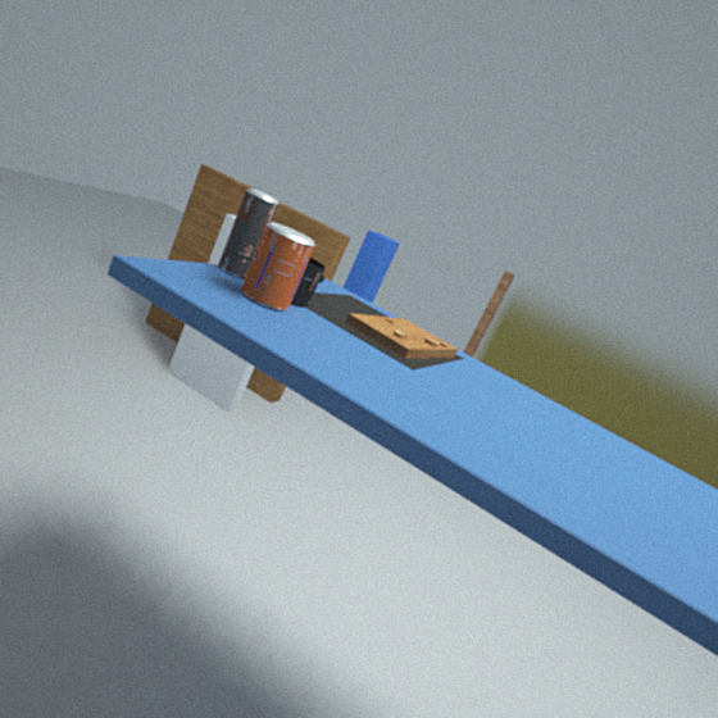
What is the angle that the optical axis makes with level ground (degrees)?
15
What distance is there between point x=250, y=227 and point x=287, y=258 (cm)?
12.8
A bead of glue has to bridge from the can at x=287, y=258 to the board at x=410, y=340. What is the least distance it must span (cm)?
12.2
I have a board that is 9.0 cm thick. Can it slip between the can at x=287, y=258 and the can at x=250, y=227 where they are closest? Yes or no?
no
